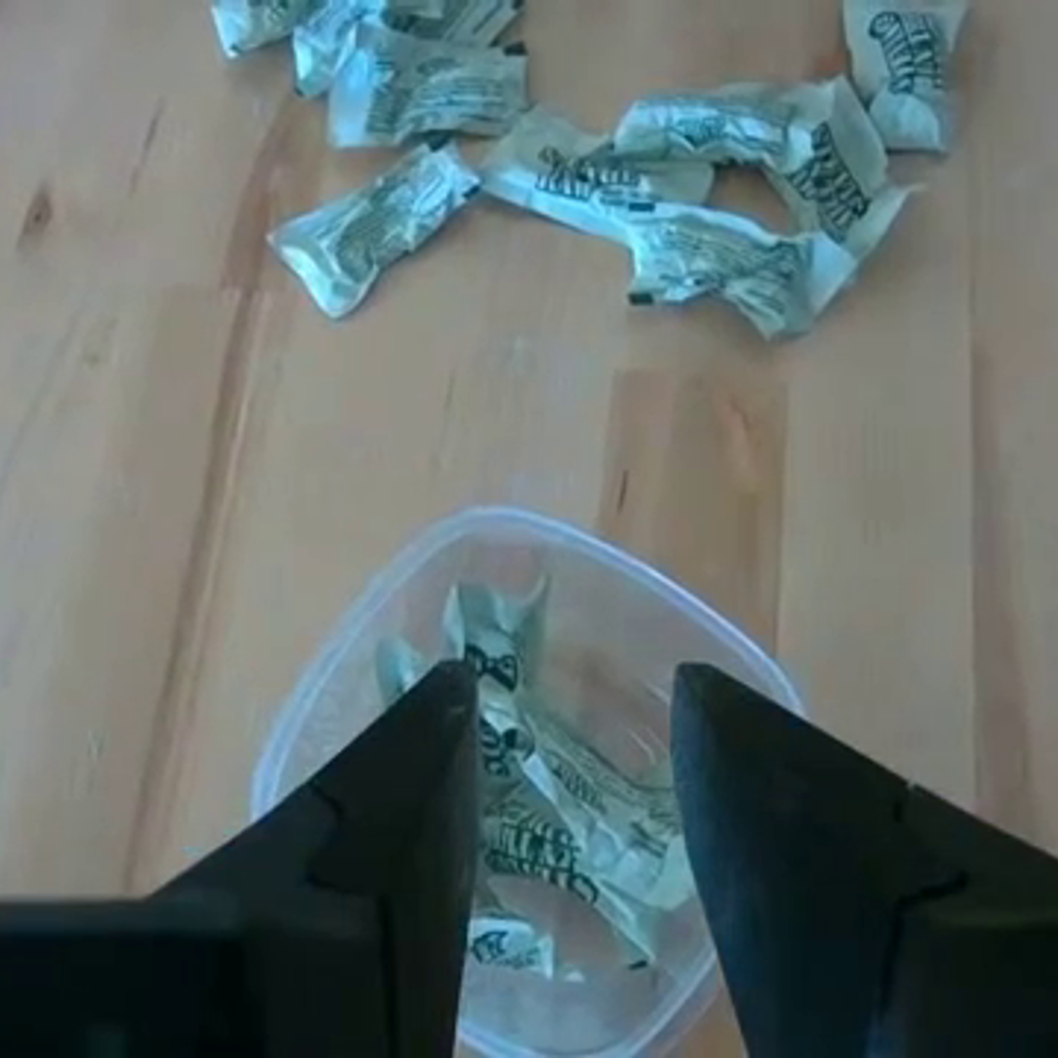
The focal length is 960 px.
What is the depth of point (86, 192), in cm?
27.5
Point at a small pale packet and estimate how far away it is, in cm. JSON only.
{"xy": [418, 86], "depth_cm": 26.3}
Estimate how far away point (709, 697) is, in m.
0.096
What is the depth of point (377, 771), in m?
0.077
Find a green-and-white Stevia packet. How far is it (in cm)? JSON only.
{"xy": [706, 251], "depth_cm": 23.6}
